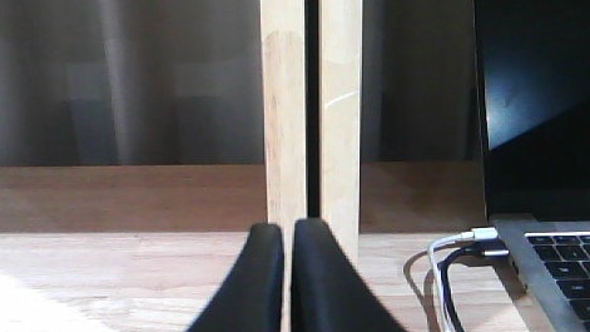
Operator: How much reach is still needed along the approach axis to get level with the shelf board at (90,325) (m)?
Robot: About 0.221 meters.
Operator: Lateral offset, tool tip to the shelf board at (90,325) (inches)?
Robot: 4.8 inches to the left.
